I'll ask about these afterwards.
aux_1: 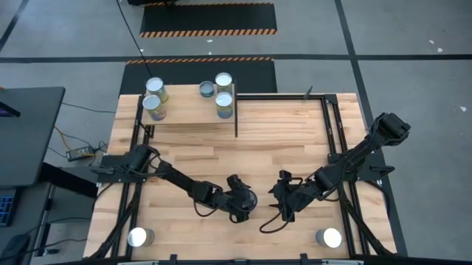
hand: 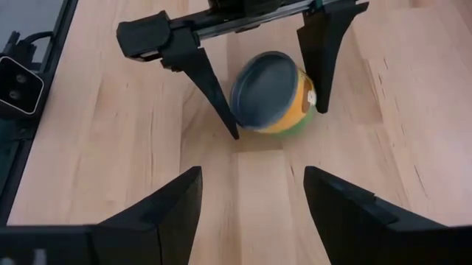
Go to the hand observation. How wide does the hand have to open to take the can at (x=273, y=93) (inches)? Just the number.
2.3

